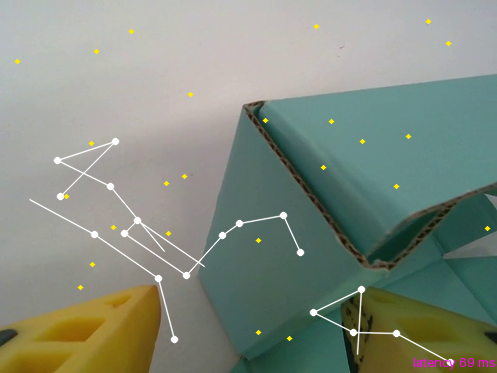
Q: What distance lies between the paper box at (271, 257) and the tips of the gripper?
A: 2.3cm
